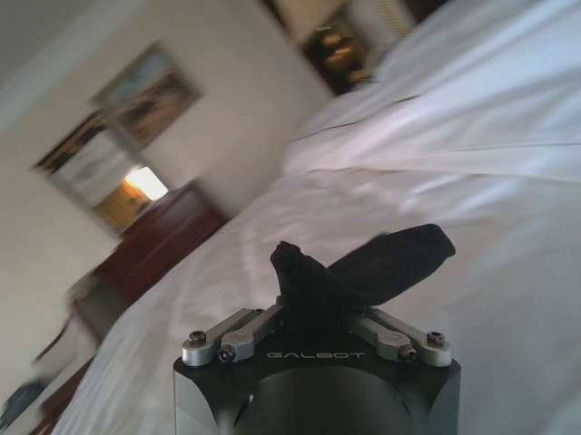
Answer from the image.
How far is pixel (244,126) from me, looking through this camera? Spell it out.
Three hundred forty-five centimetres
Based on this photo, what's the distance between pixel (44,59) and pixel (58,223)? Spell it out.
One hundred forty-three centimetres
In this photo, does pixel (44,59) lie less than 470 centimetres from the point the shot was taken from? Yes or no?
Yes
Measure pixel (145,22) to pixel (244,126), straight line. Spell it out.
One hundred twenty-four centimetres
